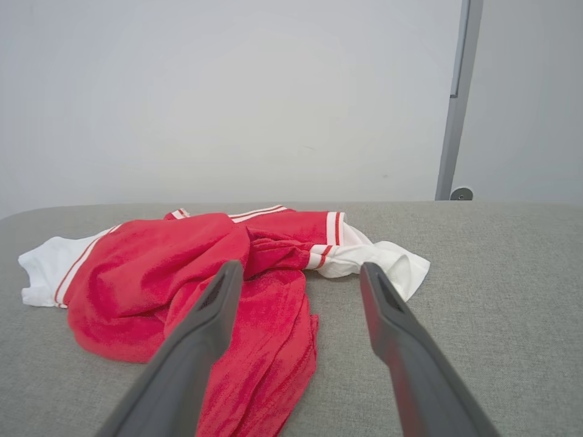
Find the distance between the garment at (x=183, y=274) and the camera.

23.5 cm

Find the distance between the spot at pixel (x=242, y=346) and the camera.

19.0 cm

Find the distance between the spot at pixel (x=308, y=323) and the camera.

20.5 cm

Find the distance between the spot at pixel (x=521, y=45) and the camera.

47.4 cm

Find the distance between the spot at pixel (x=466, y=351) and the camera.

20.4 cm

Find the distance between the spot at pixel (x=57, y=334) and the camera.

27.3 cm

